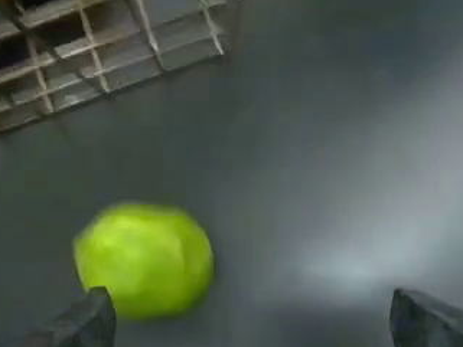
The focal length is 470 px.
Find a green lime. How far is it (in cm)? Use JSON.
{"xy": [144, 259], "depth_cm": 17.2}
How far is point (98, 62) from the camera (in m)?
0.223
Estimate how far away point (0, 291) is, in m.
0.216
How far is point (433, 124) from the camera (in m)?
0.211
